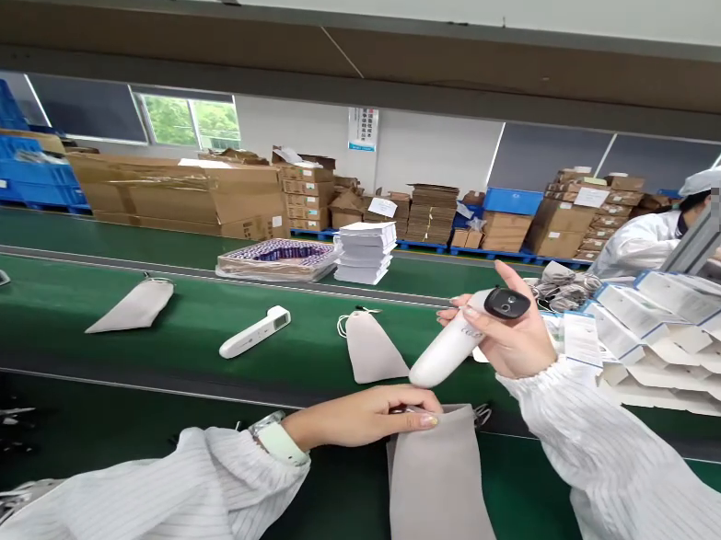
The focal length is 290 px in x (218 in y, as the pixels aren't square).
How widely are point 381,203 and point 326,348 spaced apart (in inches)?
115.75

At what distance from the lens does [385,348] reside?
43.2cm

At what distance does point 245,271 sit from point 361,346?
42.2 cm

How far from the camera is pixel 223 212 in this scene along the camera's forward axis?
1.142m

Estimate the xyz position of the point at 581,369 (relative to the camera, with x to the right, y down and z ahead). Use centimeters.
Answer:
(16.5, 9.8, 18.3)

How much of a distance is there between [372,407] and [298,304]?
43.4 centimetres

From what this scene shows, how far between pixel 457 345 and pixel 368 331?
244 millimetres

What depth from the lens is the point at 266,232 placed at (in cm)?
141.9

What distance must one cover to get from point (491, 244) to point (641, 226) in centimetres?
241.8

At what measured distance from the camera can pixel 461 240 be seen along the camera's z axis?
3252 millimetres

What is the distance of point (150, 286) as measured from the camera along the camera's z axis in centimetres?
62.9

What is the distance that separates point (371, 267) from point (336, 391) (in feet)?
1.315

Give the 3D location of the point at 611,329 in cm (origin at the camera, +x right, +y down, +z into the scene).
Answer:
(43.0, 13.4, 41.6)

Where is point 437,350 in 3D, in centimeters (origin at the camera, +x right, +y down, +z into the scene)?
(7.1, 9.9, 24.9)

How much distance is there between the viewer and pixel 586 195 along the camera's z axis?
2.554m

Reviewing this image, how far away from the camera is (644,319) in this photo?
37.5 cm

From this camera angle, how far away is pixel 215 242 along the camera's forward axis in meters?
1.244

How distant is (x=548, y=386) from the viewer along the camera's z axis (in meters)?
0.178
